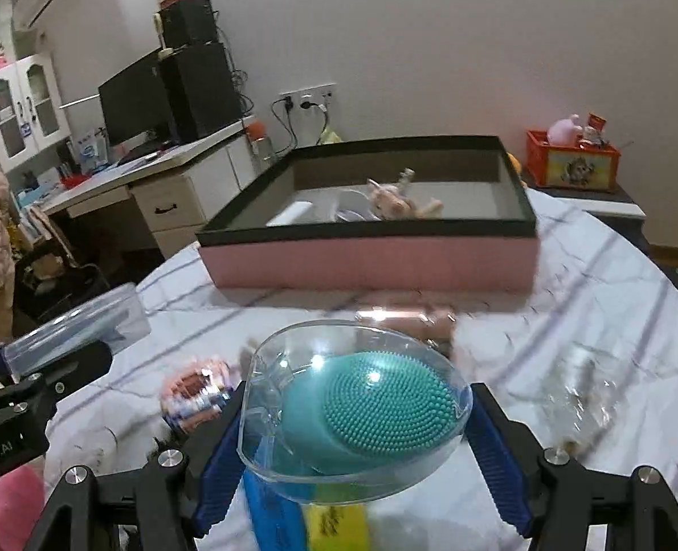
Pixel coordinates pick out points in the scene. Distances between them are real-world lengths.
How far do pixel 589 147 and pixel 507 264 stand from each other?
111.2 centimetres

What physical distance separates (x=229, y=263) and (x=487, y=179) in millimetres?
313

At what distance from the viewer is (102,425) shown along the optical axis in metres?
0.201

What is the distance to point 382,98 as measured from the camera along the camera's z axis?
1231 mm

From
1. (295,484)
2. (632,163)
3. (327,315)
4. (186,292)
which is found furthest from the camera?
(632,163)

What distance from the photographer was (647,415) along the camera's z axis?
0.125 metres

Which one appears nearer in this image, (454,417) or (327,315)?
(454,417)

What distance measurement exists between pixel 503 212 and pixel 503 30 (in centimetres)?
110.6

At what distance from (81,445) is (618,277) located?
43.7 centimetres

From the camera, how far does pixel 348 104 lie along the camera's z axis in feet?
4.202

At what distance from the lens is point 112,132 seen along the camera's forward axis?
4.662 feet

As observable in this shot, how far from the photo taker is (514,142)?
1174 mm

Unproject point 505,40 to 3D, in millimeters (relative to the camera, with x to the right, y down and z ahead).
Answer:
(574, -860, 952)

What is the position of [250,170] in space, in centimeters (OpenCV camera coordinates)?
(-36.6, -43.5, 137.4)

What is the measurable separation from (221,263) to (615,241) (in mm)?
366

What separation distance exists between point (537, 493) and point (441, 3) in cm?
138.9

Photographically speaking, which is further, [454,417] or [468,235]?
[468,235]

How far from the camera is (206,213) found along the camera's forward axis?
1136 millimetres

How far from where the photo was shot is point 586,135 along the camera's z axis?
3.202 feet

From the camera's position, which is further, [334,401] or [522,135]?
[522,135]

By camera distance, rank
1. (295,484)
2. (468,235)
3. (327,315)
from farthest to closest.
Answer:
(327,315) → (468,235) → (295,484)

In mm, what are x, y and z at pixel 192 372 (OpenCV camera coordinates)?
(-94, 60, 204)

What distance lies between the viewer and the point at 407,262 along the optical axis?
0.817ft
